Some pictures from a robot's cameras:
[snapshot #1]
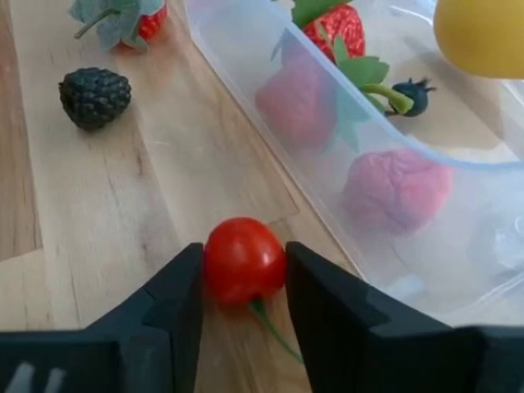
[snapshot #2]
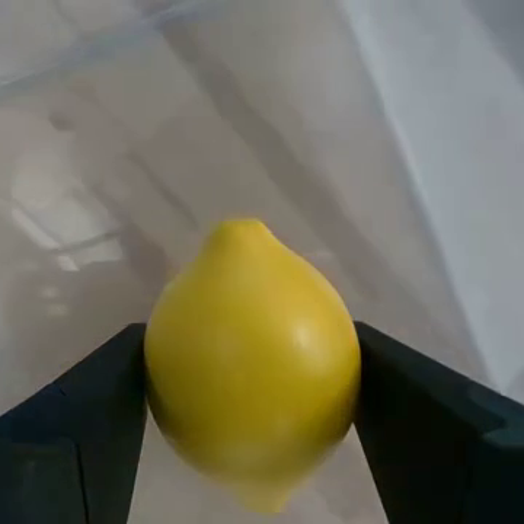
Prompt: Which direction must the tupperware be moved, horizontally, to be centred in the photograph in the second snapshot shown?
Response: right

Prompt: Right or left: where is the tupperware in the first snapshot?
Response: right

